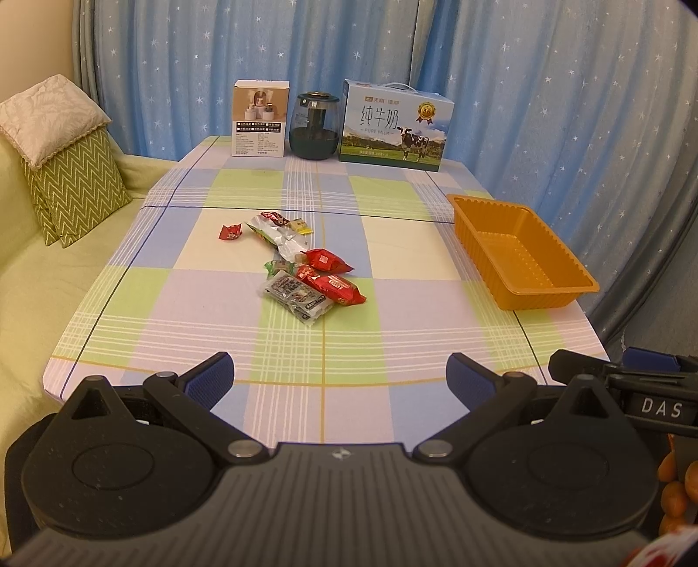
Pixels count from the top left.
What is the depth value of the spot at pixel (299, 272), in m? Tell me briefly.
Answer:
Roughly 0.439 m from the viewpoint.
The spot at pixel (340, 102): how much farther than the spot at pixel (489, 450), in m? Tell me briefly.
Answer:
Around 0.663 m deeper.
Report the depth value at the spot at pixel (165, 43). Give it in m. Tell me briefly.
Answer:
Around 0.898 m.
If I'm looking through this camera, how far away is the spot at pixel (477, 346), in m? Tell me briefly.
Answer:
It's 0.391 m away.
